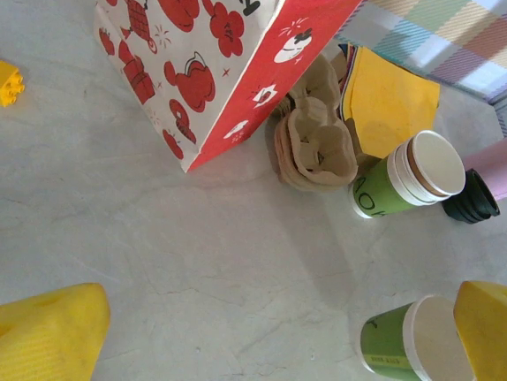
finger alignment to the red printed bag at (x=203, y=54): Left 61 mm, up 33 mm
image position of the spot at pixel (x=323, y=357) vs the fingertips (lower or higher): Lower
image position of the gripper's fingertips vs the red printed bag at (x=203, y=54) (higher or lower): Lower
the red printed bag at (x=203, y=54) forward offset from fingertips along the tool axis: 232 mm
